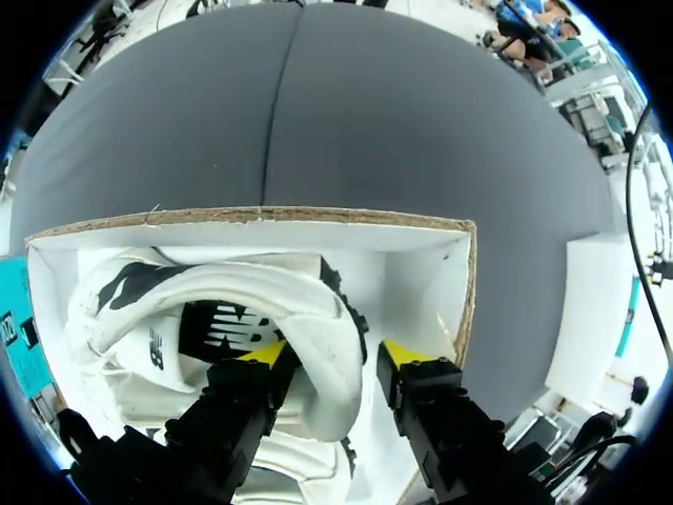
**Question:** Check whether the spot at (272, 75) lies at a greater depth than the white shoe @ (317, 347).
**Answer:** yes

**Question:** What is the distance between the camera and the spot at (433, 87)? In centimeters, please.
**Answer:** approx. 18.0 centimeters

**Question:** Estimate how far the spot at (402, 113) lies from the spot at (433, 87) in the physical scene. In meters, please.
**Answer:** approx. 0.071 meters

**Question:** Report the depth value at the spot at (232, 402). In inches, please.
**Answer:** approx. 2.4 inches

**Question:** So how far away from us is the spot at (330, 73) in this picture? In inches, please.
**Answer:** approx. 6.4 inches

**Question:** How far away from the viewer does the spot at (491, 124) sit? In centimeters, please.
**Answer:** approx. 19.4 centimeters

